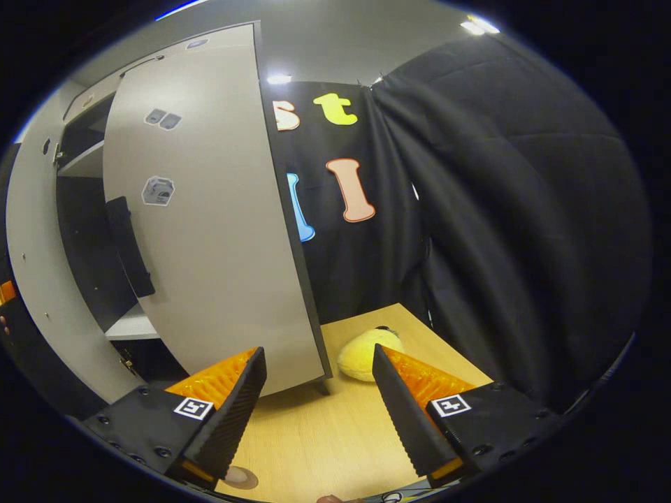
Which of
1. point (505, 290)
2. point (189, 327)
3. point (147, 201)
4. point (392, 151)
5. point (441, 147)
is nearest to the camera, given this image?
point (147, 201)

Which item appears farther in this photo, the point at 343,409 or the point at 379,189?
the point at 379,189

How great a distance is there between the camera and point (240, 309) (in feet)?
1.015

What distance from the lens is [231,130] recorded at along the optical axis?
24.7 centimetres

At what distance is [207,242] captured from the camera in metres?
0.267

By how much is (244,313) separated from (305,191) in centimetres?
61.4

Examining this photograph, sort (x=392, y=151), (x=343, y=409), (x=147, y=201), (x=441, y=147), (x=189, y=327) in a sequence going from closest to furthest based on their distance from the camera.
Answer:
(x=147, y=201), (x=189, y=327), (x=343, y=409), (x=441, y=147), (x=392, y=151)

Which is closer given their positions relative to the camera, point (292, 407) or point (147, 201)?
point (147, 201)

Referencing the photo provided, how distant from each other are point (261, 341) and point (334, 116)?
106.1 cm

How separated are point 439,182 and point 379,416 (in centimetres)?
90.1

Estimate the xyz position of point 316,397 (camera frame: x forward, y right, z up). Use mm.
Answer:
(455, -41, -426)

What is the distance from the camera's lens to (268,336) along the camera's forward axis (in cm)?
34.1

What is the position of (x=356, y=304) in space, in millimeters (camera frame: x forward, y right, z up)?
(962, 94, -269)

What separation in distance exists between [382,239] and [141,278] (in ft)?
2.909

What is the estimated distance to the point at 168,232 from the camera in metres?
0.234

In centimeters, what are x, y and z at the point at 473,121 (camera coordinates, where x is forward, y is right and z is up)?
(54.8, 50.5, 52.4)

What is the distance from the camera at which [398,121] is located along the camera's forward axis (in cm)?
86.0

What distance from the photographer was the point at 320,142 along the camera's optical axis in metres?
0.840

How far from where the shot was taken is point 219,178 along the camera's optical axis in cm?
25.8

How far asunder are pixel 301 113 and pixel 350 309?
1.030 m

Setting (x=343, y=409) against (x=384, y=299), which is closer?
(x=343, y=409)

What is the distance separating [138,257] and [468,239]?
0.917 metres

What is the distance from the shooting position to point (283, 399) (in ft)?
1.483
